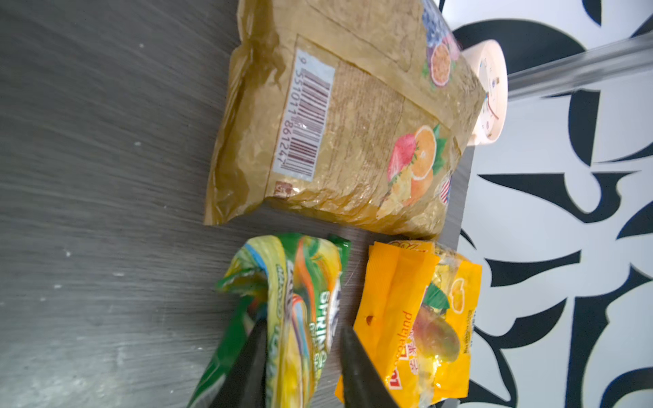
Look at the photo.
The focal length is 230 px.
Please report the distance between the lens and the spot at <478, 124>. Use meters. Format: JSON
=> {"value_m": 0.302}
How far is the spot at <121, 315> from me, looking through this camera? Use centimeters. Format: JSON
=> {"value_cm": 12.0}
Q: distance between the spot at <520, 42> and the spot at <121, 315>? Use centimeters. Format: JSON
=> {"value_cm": 55.3}
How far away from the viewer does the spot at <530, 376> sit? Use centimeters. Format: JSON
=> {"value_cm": 32.5}
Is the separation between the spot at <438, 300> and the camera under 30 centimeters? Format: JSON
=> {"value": true}
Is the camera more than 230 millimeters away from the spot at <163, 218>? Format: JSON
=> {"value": false}
